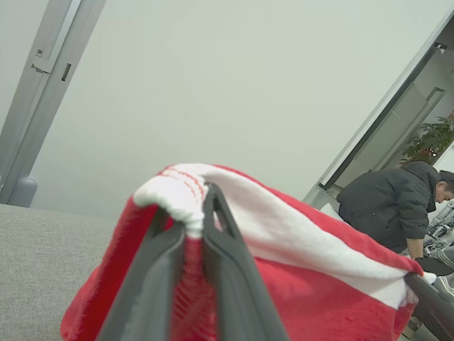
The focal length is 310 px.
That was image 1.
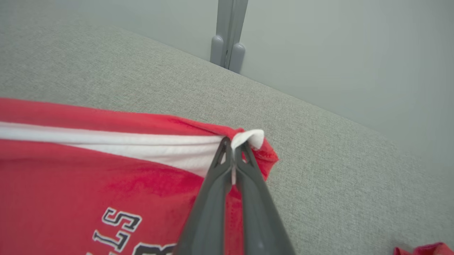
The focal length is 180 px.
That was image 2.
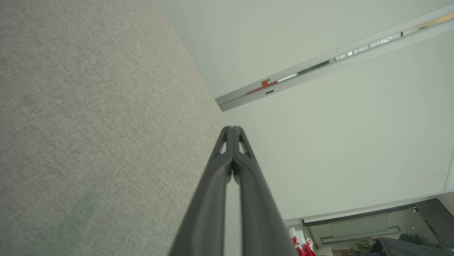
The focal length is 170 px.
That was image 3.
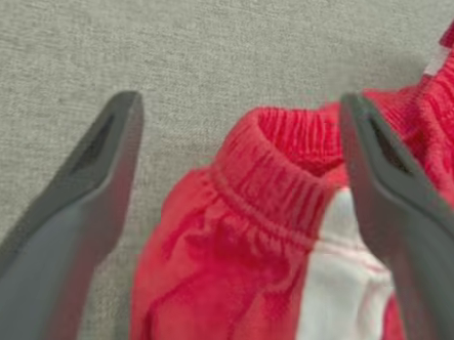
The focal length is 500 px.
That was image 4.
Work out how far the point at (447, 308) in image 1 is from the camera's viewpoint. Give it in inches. 9.4
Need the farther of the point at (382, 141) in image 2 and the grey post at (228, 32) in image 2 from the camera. grey post at (228, 32) in image 2
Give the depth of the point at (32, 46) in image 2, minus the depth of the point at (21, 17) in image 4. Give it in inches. 2.4
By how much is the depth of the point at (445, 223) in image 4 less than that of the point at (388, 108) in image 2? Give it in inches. 16.2
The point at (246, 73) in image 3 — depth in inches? 28.4
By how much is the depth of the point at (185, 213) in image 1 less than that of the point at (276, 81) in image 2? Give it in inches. 19.6
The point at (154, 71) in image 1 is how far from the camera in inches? 25.7
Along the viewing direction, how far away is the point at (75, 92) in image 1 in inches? 22.8
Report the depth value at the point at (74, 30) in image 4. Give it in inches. 7.1
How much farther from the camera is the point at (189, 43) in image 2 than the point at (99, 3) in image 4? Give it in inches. 15.9
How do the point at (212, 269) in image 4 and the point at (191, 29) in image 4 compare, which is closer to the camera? point at (212, 269) in image 4
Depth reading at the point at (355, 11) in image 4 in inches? 10.2
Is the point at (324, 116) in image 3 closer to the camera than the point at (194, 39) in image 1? No.
